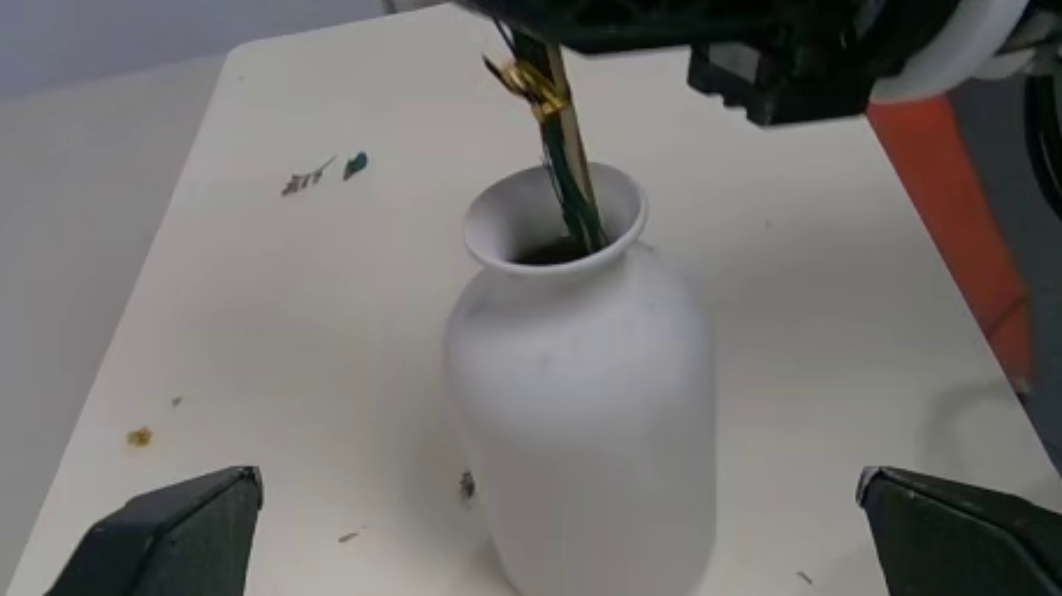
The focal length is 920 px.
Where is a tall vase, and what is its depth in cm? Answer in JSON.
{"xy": [578, 365], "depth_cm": 23.3}
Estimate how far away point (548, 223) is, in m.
0.24
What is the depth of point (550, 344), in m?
0.23
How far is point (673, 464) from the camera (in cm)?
25.6
